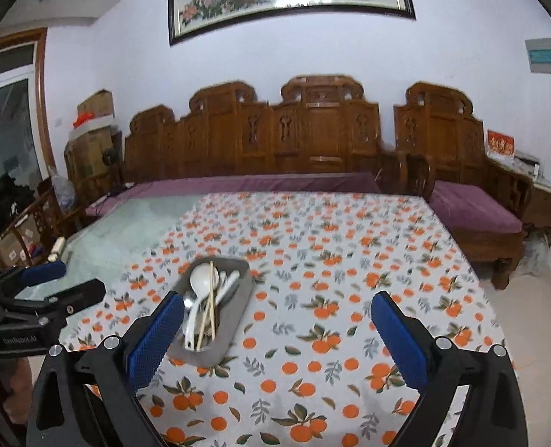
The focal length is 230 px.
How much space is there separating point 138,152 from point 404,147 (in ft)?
6.85

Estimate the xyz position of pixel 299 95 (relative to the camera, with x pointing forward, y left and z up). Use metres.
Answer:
(1.329, -0.152, 0.832)

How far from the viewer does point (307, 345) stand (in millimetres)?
310

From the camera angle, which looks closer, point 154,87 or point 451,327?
point 451,327

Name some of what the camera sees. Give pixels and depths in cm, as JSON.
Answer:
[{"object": "tray", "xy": [238, 303], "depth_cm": 35.9}]

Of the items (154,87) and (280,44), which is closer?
(280,44)

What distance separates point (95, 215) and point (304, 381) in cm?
170.5

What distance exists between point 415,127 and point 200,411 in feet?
5.30

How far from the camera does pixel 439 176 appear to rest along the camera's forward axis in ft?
3.94

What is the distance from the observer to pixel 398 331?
83 millimetres

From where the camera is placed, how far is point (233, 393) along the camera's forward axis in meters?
0.25

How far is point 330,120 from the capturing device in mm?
1312

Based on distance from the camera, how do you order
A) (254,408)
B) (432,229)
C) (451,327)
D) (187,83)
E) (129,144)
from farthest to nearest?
(129,144), (187,83), (432,229), (451,327), (254,408)

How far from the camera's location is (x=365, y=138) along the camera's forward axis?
1.28 metres

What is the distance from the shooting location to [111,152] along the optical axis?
5.038ft

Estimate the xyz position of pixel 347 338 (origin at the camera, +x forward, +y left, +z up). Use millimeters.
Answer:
(310, -110, -176)

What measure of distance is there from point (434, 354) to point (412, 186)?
41.87 inches

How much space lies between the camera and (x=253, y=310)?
38.4 cm
